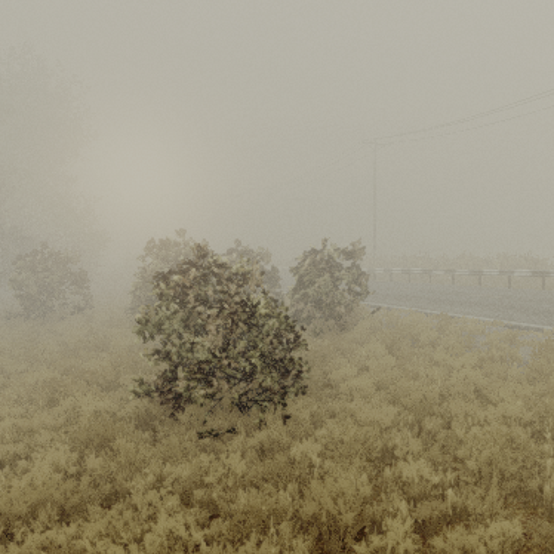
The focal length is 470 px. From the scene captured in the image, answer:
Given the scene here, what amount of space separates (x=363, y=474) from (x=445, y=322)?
9.30 m

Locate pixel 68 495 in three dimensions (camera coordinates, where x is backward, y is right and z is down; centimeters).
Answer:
(-524, -218, 236)

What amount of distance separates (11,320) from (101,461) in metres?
19.7

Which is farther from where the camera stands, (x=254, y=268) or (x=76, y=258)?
(x=76, y=258)

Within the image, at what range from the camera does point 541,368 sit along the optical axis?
25.3ft

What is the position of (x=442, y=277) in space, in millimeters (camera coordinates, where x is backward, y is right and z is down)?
(-31095, 11332, 154)

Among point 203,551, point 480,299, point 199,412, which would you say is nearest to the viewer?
point 203,551

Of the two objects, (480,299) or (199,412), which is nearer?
(199,412)

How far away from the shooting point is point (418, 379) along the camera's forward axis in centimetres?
844

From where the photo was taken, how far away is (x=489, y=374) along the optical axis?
8344 mm

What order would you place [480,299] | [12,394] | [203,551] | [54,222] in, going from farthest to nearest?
[54,222], [480,299], [12,394], [203,551]

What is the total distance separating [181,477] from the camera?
5870 mm

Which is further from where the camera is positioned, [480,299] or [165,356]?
[480,299]

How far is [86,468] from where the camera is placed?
21.7ft

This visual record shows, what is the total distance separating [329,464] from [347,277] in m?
9.21

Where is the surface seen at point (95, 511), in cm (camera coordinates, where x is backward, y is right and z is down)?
(-514, -188, 251)

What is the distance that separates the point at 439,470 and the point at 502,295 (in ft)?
50.7

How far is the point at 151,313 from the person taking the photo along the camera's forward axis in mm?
8464

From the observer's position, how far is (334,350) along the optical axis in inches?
466

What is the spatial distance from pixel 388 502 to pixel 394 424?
2.08 metres

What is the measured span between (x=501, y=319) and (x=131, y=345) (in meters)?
11.2
